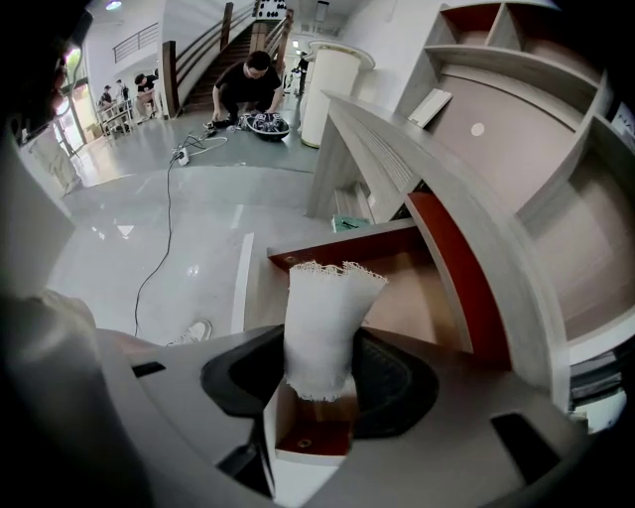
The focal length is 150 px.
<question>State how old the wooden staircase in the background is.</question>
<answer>Can't tell from the photo.</answer>
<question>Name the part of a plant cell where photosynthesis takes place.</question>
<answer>The chloroplast.</answer>
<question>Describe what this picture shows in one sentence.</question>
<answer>A wide-angle view of an indoor space shows a frayed white object close to the camera, grey shelving with reddish-brown panels on the right, and a person in black crouching on the floor near a staircase.</answer>
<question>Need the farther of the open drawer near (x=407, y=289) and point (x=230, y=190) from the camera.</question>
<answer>Point (x=230, y=190)</answer>
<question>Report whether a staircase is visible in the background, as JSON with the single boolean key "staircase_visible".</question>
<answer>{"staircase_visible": true}</answer>
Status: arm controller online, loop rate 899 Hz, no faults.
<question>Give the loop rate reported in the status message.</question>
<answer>The reported loop rate is 899 Hz.</answer>
